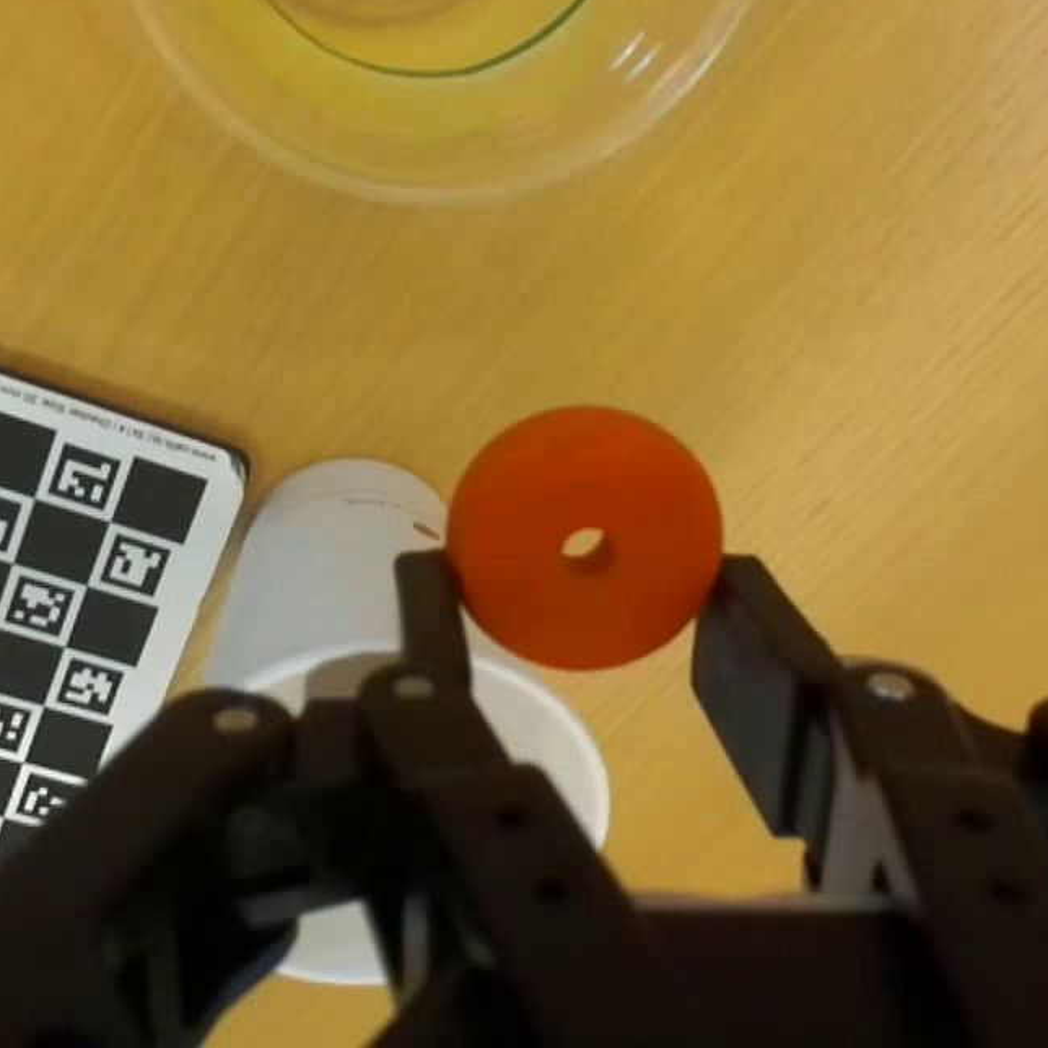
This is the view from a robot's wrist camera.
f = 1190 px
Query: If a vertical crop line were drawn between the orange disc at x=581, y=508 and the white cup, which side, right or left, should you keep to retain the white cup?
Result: left
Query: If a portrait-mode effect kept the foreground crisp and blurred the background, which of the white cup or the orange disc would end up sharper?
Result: the orange disc
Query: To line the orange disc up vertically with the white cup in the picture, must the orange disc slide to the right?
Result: no
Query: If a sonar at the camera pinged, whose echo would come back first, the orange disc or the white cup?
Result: the orange disc
